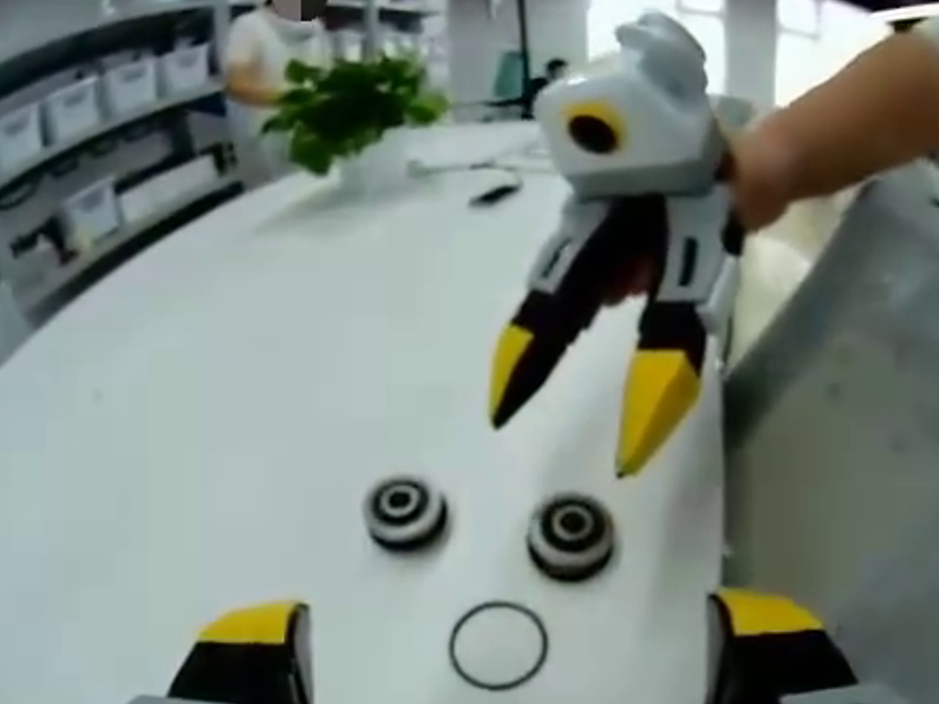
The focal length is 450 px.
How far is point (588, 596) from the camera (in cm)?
19.6
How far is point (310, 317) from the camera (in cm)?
42.4
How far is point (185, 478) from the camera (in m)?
0.26
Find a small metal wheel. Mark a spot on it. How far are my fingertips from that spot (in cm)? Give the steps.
Where the fingertips would meet: pixel (514, 606), depth: about 11.6 cm
Small metal wheel: pixel (569, 537), depth: about 20.2 cm
Forward = object depth - fingertip depth = 20.2 - 11.6 = 8.6 cm
Right of the fingertips: about 2.8 cm
Down from the fingertips: about 0.8 cm
Distance = sqrt(forward^2 + right^2 + down^2) = sqrt(8.6^2 + 2.8^2 + 0.8^2) = 9.1 cm
